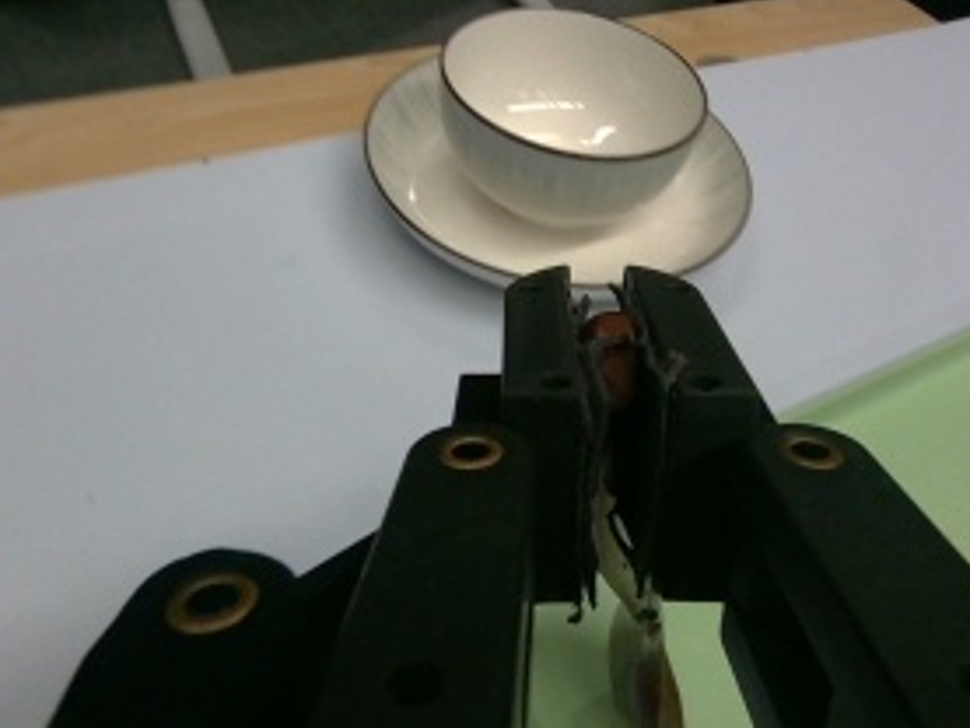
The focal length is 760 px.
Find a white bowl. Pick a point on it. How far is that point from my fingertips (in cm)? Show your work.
Where the fingertips would meet: at (590, 359), depth ≈ 11.4 cm
White bowl: at (572, 99), depth ≈ 36.6 cm
Ahead = object depth − fingertip depth = 36.6 − 11.4 = 25.2 cm
Right of the fingertips ≈ 1.3 cm
Down from the fingertips ≈ -10.8 cm
Total distance = √(ahead² + right² + down²) = √(25.2² + 1.3² + (-10.8)²) = 27.4 cm
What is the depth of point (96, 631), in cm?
22.1
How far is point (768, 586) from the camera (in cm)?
7.1
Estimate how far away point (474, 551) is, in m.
0.06
